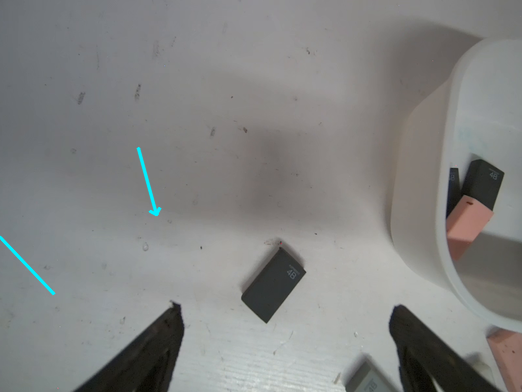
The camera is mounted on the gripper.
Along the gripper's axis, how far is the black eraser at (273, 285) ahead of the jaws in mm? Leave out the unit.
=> 50
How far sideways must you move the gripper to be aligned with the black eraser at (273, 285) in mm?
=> left 7
